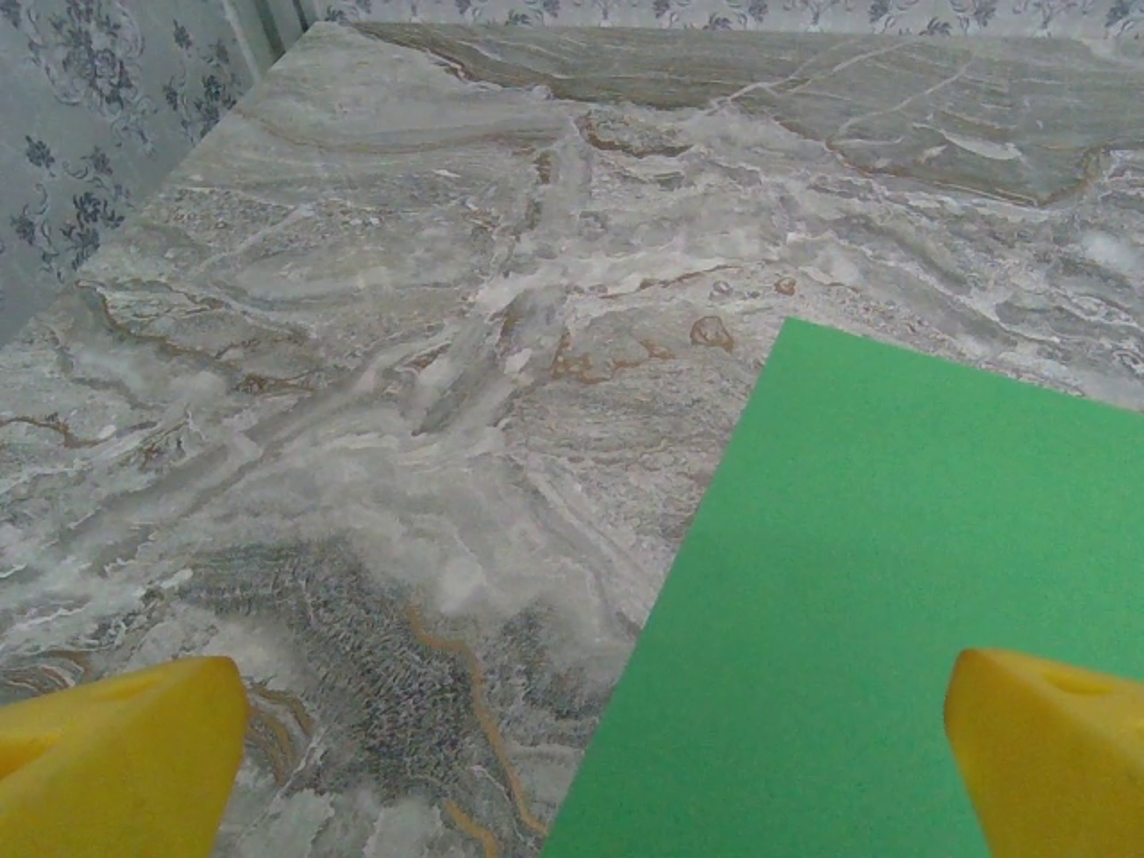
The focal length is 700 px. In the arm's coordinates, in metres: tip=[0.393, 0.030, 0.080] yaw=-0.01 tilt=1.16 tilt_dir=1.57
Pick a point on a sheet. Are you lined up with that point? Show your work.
Sheet: pixel (894, 608)
Where the gripper would land, going straight down: (601, 806)
Gap right in the image: about 0.070 m
Gap up in the image: about 0.041 m
Image right, in the arm's axes = (cos(yaw), sin(yaw)) = (cos(-0.01), sin(-0.01)) = (1.000, -0.010)
Image up, in the arm's axes = (-sin(yaw), cos(yaw)) = (0.010, 1.000)
Move = gap right * image right + gap up * image up = 0.070 * (1.000, -0.010) + 0.041 * (0.010, 1.000) = (0.070, 0.040) m
Target = tip + move = (0.393, 0.030) + (0.070, 0.040) = (0.463, 0.070) m
Length of the move = sqrt(0.070^2 + 0.040^2) = 0.081 m
Lined up (within 0.02 m)? 0.081 >= 0.02, so no
